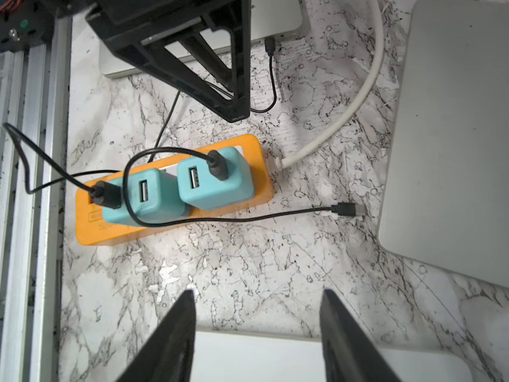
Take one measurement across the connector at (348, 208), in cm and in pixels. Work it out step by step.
Physical span ≈ 2.8 cm
Edges: (331, 208), (366, 210)
Span in the image = sqrt((366 - 331)^2 + (210 - 208)^2) = 35 px
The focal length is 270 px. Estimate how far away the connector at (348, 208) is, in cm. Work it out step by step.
Distance = focal length * physical span / span in the image = 270 * 2.8 / 35 = 21.6 cm
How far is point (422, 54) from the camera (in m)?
0.238
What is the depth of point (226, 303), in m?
0.216
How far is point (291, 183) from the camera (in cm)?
23.4
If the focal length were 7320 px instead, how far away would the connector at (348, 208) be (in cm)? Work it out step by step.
Distance = focal length * physical span / span in the image = 7320 * 2.8 / 35 = 585.6 cm
